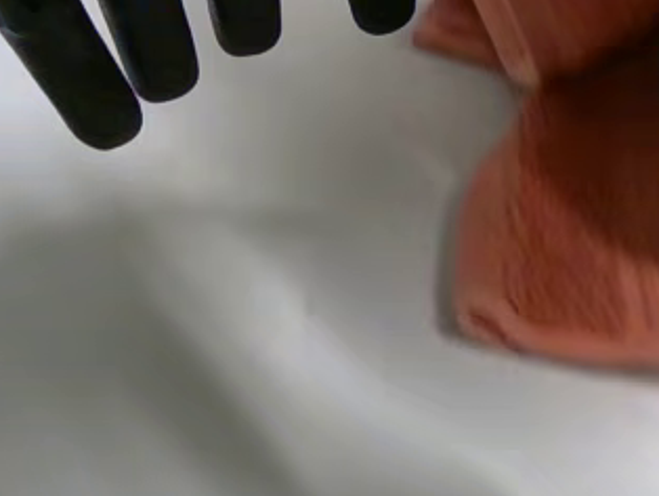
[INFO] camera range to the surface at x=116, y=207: 28.9 cm.
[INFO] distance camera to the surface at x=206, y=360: 24.8 cm.
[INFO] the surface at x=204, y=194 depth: 30.3 cm.
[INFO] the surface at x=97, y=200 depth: 29.0 cm.
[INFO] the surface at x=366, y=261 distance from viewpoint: 29.5 cm.
